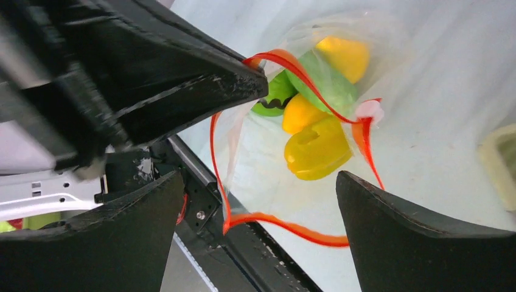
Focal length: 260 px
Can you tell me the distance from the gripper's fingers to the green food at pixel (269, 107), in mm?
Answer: about 210mm
